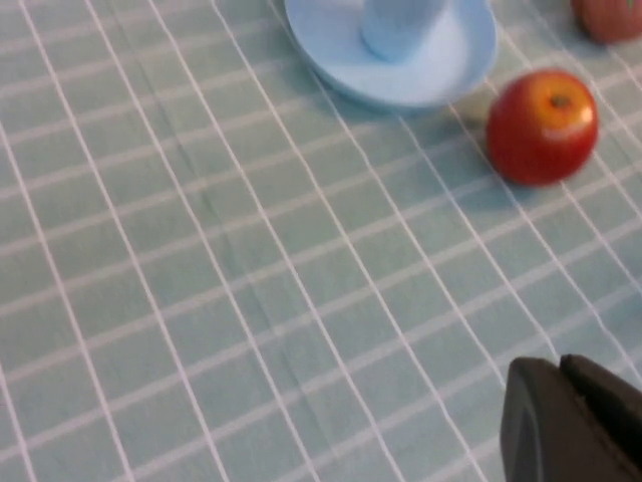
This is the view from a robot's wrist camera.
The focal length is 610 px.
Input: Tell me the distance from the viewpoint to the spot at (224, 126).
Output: 21.2 inches
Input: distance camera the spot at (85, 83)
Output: 21.4 inches
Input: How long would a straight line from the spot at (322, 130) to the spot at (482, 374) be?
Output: 9.9 inches
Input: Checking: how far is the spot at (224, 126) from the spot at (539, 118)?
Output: 10.4 inches
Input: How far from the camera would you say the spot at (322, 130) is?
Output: 21.7 inches
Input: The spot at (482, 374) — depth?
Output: 18.4 inches
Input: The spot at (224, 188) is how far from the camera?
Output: 20.3 inches
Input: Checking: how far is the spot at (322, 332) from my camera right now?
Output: 18.4 inches
